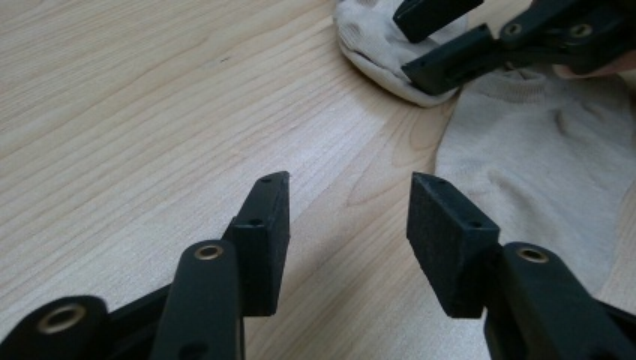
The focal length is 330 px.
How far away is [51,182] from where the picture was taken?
13.6 cm

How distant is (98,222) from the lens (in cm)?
12.9

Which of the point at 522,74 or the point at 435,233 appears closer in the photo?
the point at 435,233

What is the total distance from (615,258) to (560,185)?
3.7cm

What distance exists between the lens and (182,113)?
0.525 ft

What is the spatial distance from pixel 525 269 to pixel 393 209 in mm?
82

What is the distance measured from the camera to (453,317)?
0.076 m

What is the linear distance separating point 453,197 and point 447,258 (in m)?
0.016

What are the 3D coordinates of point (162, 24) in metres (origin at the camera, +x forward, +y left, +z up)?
(0.192, 0.092, 0.092)

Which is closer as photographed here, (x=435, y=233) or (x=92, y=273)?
(x=435, y=233)

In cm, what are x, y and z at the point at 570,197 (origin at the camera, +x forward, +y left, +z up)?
(15.3, -12.0, -0.8)

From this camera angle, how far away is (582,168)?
16.2 centimetres

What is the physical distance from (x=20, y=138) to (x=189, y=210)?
0.286 feet

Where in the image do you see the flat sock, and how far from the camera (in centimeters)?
[540,165], 16.0 centimeters

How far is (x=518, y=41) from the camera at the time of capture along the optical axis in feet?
0.432

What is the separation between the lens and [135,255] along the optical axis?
12.4cm

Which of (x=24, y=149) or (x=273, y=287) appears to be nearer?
(x=273, y=287)

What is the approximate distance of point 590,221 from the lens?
146mm
